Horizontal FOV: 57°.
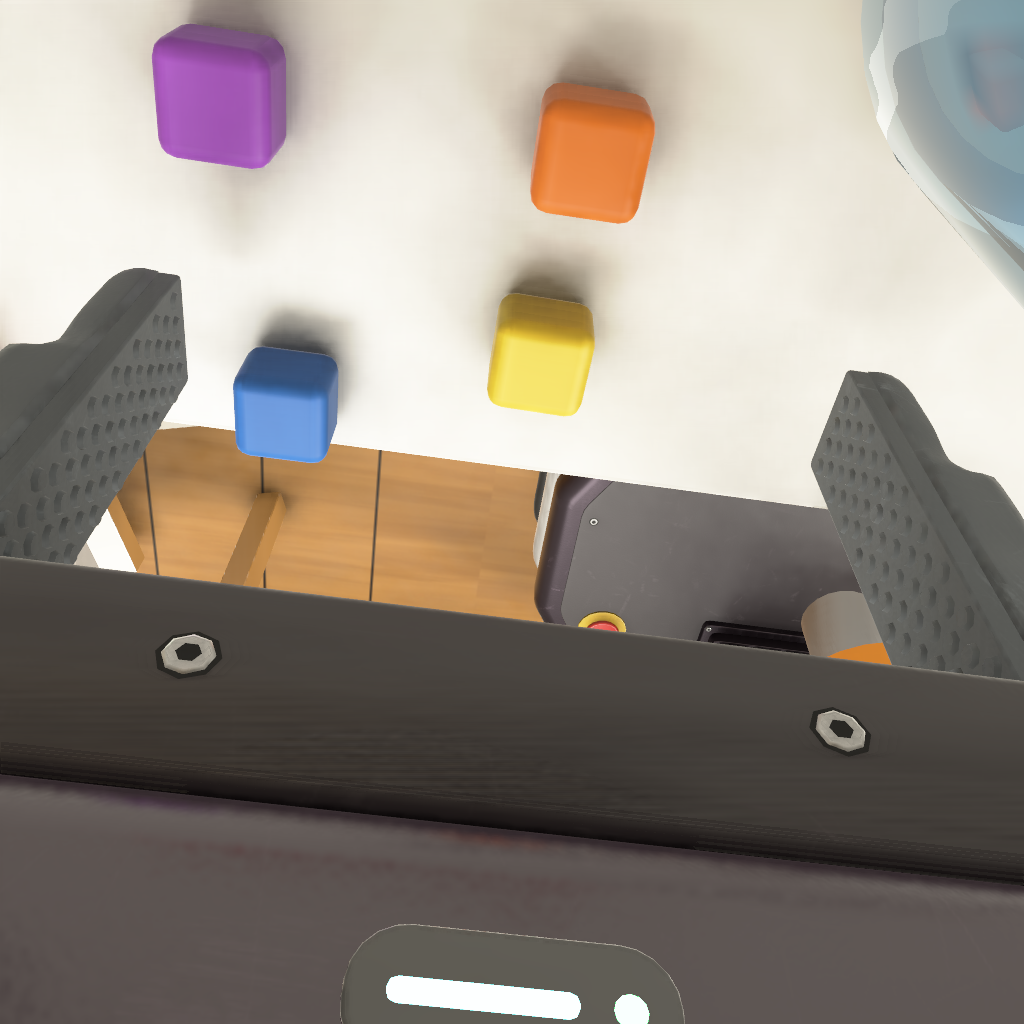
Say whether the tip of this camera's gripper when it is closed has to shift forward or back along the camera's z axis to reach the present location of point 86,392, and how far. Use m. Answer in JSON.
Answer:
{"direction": "back", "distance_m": 0.041}

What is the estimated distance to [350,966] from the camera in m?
0.05

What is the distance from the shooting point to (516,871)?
59 millimetres

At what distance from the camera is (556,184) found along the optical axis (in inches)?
5.94

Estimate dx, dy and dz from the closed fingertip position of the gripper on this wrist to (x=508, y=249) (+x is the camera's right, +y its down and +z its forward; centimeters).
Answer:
(-0.1, -2.5, 1.2)

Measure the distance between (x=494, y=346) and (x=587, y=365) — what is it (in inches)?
0.68

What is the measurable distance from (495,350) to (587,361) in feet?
0.06

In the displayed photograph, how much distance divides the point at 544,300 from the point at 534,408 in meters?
0.02

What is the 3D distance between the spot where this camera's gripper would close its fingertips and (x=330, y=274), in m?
0.04

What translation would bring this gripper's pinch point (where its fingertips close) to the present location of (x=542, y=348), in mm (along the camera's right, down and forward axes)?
(5, -5, 6)

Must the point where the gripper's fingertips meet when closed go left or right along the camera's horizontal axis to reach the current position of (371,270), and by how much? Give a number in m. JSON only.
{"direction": "left", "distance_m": 0.027}

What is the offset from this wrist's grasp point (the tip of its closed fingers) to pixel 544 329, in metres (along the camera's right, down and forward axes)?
(0.006, -0.009, 0.005)

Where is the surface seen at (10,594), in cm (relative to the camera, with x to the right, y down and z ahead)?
(-3.9, 0.6, 7.3)

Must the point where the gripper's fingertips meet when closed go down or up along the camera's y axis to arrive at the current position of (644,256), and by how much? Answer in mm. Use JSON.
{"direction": "up", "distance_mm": 23}

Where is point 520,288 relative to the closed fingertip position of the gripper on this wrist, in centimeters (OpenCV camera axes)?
(0.1, -1.9, 1.6)

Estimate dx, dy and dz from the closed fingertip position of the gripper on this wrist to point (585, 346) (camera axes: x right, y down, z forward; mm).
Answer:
(13, -6, 6)

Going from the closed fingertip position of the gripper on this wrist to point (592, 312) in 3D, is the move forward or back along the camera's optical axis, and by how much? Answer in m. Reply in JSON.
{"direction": "forward", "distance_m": 0.019}

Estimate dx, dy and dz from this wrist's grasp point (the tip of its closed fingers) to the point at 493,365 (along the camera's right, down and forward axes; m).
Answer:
(-0.004, -0.003, 0.010)

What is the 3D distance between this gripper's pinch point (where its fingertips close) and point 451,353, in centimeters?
2.9

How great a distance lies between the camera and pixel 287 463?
113.7 cm
